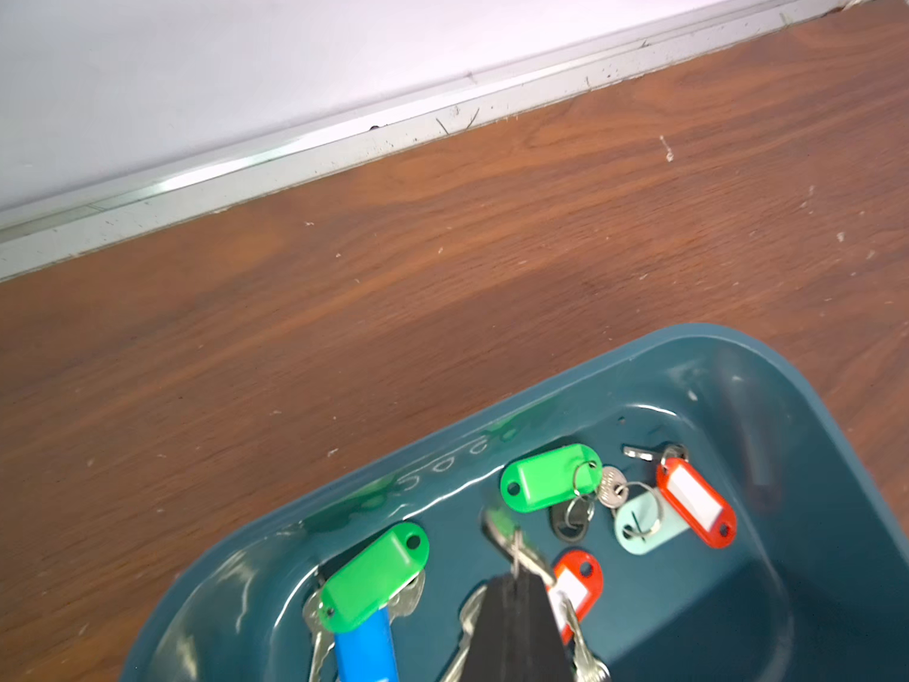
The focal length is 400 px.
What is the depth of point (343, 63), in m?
0.222
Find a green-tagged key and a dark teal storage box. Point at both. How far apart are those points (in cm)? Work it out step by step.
Green-tagged key: at (359, 590), depth ≈ 16.3 cm
Dark teal storage box: at (814, 602), depth ≈ 17.9 cm
Offset in the image plane ≈ 19.8 cm
Depth offset = 17.9 - 16.3 = 1.6 cm
Distance = √(offset in the image plane² + depth offset²) = √(19.8² + 1.6²) = 19.9 cm
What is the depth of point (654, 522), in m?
0.191
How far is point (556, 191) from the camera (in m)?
0.247
